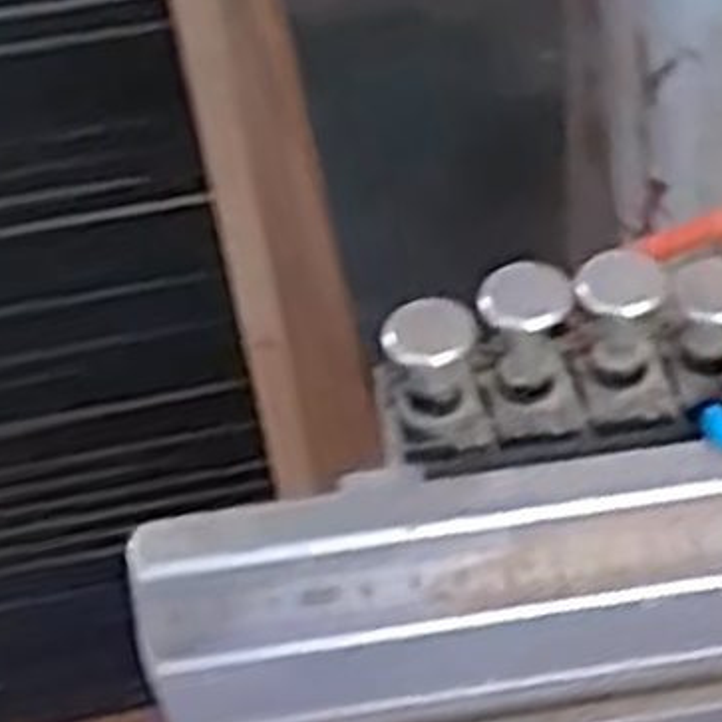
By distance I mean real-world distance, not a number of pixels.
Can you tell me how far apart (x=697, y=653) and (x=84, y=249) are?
0.456 metres

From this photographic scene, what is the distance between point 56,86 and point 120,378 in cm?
16.9

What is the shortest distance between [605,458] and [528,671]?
2.01 inches

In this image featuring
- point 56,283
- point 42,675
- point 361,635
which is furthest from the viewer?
point 42,675

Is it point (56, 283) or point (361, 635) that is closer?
point (361, 635)

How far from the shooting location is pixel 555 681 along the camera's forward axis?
350 mm

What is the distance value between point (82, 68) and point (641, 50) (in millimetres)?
404

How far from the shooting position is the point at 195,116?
2.268 ft

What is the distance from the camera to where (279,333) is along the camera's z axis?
2.540ft

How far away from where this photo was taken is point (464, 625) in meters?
0.330

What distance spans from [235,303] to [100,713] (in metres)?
0.355

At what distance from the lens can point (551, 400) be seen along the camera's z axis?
1.135 ft

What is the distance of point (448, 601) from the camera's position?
0.331 metres

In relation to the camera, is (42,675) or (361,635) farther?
(42,675)

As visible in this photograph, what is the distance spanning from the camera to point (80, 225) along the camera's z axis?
728 mm

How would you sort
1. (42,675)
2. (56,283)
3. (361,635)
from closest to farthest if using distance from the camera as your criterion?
1. (361,635)
2. (56,283)
3. (42,675)

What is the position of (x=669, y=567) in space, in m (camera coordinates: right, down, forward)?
(0.066, 0.044, 0.328)

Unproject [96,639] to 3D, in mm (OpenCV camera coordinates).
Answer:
(-158, 168, 959)

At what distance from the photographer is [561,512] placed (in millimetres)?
333

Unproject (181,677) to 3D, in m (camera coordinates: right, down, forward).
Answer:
(-0.037, 0.066, 0.327)

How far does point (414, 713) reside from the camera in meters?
0.353

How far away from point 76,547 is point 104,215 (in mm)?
237
